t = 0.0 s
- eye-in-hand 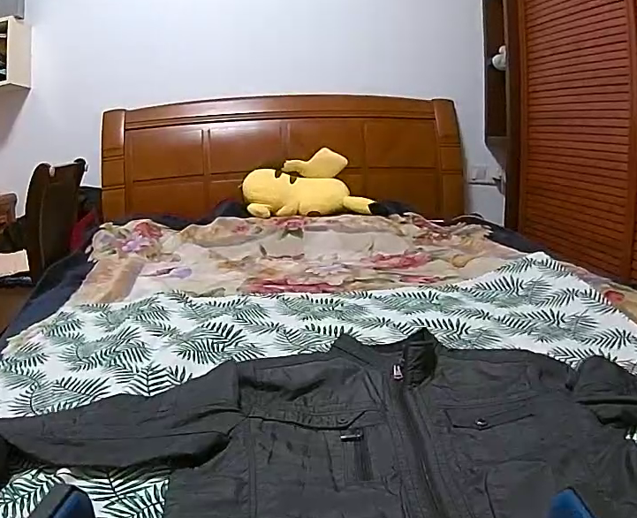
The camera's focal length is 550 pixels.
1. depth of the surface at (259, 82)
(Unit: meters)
1.80 m
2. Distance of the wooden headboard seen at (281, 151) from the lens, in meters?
1.76 m
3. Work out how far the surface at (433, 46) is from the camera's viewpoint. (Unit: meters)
1.87 m
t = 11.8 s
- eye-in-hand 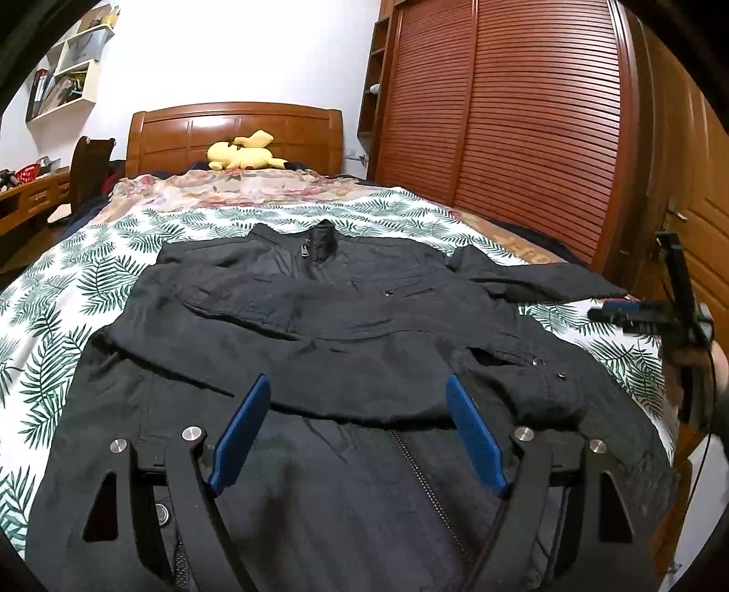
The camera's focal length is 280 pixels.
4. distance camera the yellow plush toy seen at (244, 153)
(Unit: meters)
1.10 m
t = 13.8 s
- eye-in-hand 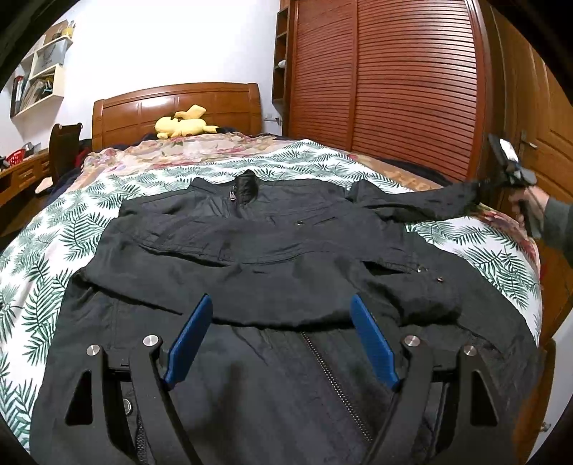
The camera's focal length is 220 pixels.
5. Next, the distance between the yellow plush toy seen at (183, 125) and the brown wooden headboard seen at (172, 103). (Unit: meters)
0.24 m
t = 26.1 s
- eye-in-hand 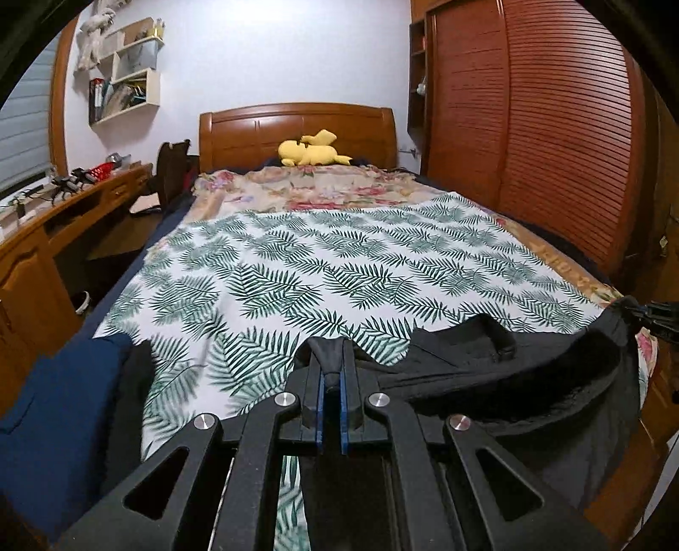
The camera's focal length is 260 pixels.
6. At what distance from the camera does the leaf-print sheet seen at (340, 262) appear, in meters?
0.52 m
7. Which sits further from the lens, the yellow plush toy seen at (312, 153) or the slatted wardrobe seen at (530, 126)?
The yellow plush toy
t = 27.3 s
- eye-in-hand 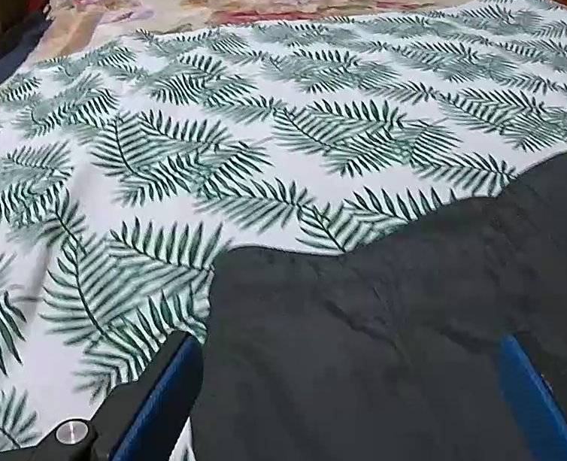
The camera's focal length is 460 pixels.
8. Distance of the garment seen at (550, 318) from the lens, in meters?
0.20 m
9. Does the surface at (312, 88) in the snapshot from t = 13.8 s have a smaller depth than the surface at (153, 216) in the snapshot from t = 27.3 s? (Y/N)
N
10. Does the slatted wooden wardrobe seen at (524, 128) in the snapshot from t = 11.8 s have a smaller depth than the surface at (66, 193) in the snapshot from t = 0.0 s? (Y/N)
Y
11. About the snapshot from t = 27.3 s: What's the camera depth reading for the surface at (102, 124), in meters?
0.45 m
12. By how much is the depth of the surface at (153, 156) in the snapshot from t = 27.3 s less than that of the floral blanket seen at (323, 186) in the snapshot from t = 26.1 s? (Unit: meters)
0.74 m
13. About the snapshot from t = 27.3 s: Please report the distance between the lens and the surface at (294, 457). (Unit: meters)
0.17 m
